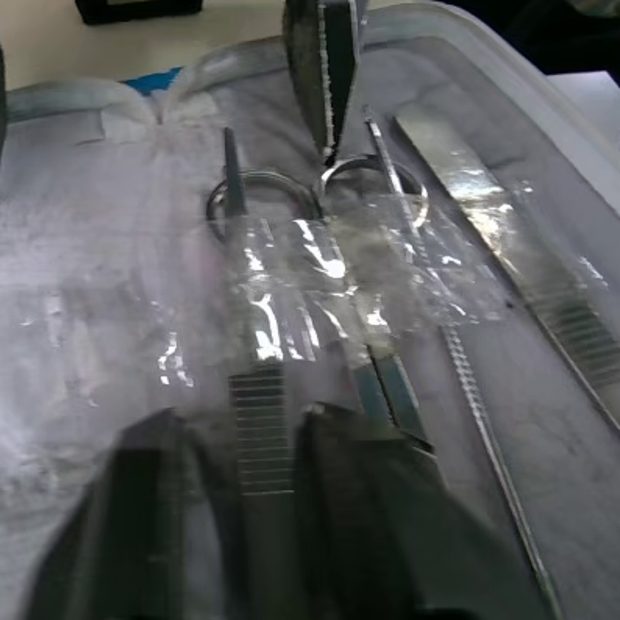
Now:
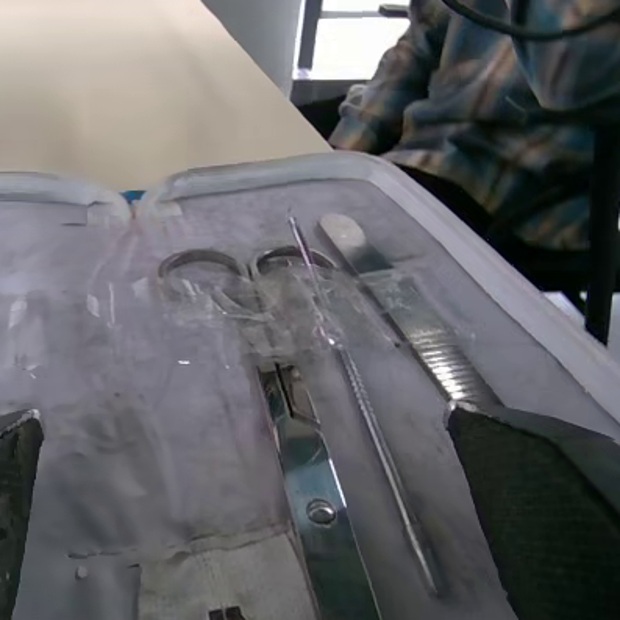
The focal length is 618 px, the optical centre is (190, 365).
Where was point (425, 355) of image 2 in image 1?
[551, 321]
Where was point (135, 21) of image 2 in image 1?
out of view
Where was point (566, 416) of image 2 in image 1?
out of view
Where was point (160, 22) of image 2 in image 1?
out of view
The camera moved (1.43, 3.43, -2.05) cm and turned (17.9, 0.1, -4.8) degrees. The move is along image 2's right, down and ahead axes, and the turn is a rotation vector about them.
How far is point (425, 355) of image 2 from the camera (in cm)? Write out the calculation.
Match in image 1: (551, 321)
Lens distortion: small
Corrected for the turn = (551, 321) rotated by (-17.9, -0.1, 4.8) degrees = (556, 549)
Disparity in y = 549 - 355 = 194 px
Pixels from centre = 549 - 365 = 184 px
Depth = (focal length · move down - pixels from centre · move ahead) / disparity = (618 · 3.43 - 184 · (-2.05)) / 194 = (2119.74 - (-377.2)) / 194 = 2496.94 / 194 = 12.9 cm
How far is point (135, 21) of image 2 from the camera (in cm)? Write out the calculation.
Match in image 1: out of view, so can't triangulate
Estimated depth ≈ 39.7 cm
